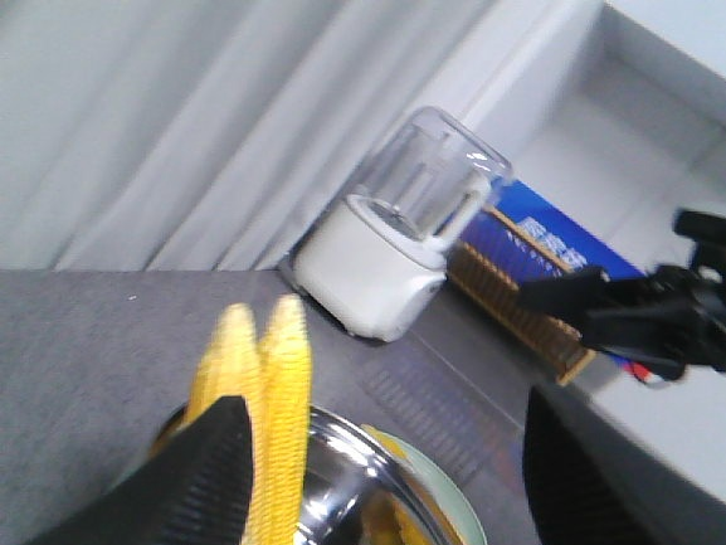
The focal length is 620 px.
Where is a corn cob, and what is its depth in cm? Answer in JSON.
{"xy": [283, 346], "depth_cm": 39.2}
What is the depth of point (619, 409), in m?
1.581
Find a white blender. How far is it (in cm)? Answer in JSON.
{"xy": [373, 263], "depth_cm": 93.8}
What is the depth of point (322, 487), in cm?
45.9
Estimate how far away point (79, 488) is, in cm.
45.5
